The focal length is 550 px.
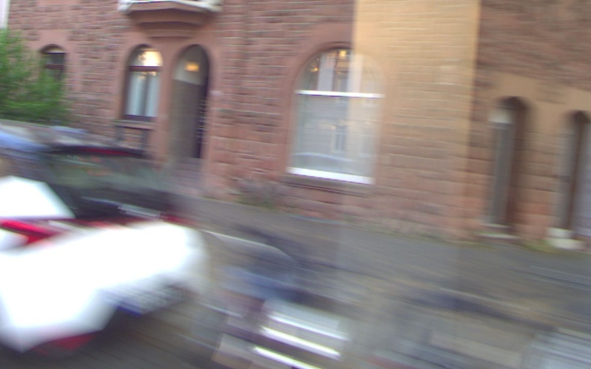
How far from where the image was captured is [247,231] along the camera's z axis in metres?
9.52

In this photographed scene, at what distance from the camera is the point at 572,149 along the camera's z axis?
13147 mm

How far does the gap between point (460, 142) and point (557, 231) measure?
3.87 meters

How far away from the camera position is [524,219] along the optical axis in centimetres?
1176

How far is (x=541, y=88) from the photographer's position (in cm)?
1167

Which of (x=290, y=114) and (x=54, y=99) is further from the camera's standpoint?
(x=54, y=99)

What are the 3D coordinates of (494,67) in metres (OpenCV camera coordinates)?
(3.91, -2.25, 11.03)

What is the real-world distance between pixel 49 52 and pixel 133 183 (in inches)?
574

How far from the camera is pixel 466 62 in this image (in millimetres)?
10704

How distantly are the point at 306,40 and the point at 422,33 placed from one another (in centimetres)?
1121

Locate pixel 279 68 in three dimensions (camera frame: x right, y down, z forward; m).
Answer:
(-0.39, -2.59, 12.67)

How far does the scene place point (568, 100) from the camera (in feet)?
39.7

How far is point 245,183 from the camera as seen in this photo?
1303cm

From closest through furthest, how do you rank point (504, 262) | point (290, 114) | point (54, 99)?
1. point (504, 262)
2. point (290, 114)
3. point (54, 99)

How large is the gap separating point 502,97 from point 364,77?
2952mm

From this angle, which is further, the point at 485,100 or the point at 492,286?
the point at 485,100

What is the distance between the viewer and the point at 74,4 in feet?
52.7

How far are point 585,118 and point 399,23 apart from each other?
43.0 ft

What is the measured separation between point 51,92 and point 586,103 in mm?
12972

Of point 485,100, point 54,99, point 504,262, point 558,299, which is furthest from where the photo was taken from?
point 54,99

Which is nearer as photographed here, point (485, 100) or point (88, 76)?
point (485, 100)

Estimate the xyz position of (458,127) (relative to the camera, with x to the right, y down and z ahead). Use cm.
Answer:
(309, -106, 1063)

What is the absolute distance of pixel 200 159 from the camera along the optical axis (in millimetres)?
15243
